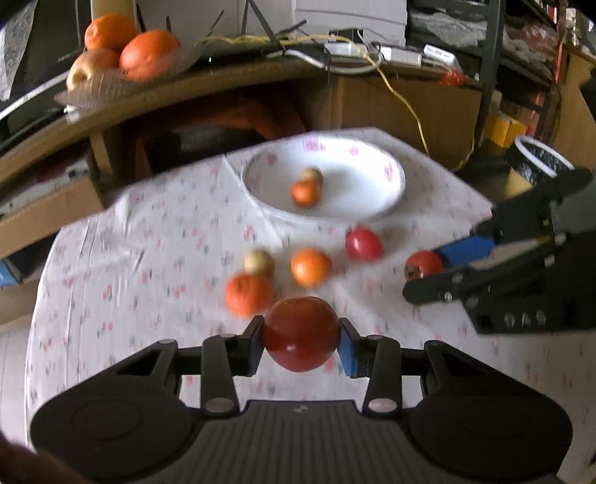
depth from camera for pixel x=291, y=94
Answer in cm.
58.7 cm.
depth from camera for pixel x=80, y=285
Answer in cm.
22.5 cm.
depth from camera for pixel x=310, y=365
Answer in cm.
13.1 cm.
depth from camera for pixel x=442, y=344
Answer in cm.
8.8 cm.
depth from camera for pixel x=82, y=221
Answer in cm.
30.2 cm.
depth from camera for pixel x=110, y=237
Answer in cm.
27.7 cm.
